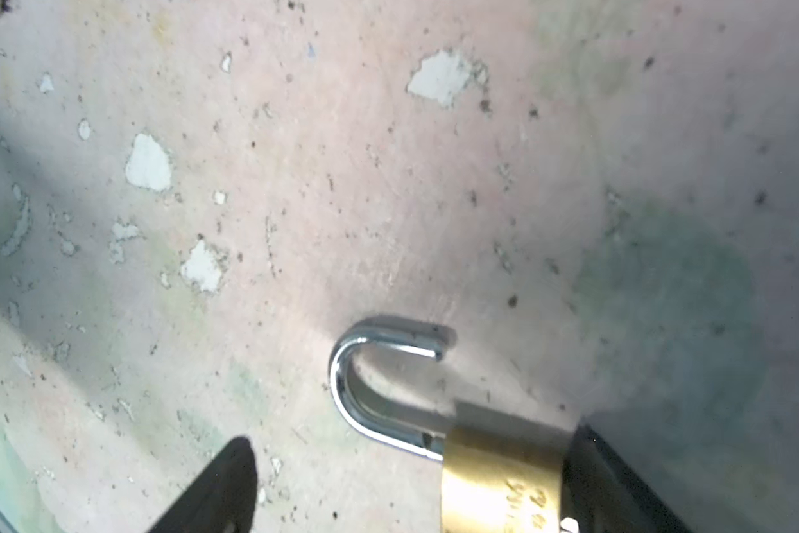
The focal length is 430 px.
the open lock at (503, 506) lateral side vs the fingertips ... right
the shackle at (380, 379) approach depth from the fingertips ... 23 mm
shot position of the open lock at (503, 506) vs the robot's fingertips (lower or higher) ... lower
